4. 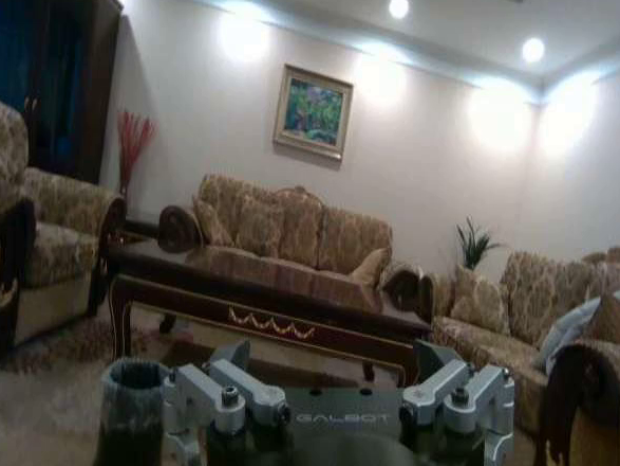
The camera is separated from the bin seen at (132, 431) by 1.16 m.
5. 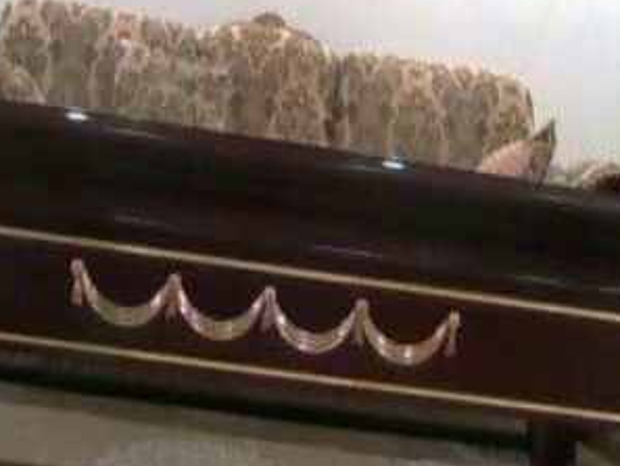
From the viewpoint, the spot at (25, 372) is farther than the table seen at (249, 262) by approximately 1.05 m.
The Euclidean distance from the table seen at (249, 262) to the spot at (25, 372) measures 1.30 m.
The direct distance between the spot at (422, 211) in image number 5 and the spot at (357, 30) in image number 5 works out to 2.17 m.
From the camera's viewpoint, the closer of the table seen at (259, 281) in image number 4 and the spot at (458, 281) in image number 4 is the table seen at (259, 281) in image number 4.
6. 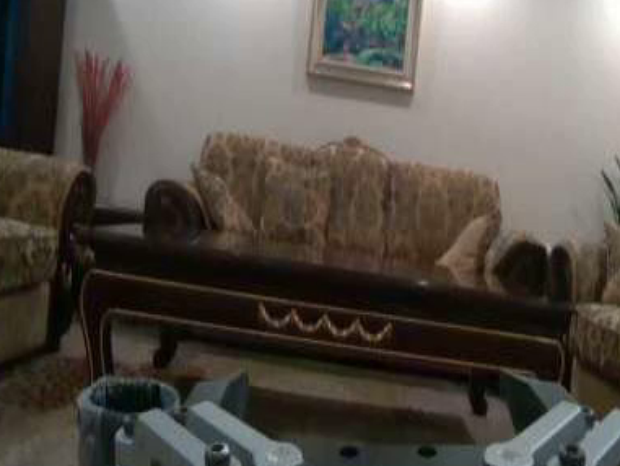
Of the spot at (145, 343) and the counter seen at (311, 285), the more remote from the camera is the spot at (145, 343).
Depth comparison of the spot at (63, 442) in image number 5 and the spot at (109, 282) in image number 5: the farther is the spot at (63, 442) in image number 5.
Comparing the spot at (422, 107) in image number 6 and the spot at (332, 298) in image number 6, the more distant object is the spot at (422, 107) in image number 6.
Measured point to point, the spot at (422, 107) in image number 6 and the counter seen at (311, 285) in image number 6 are 2.30 m apart.
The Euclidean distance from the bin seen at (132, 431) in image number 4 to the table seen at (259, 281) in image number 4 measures 0.79 m.
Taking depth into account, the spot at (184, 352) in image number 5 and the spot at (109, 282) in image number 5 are 0.10 m apart.
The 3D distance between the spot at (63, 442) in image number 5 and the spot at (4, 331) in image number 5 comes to 0.83 m.
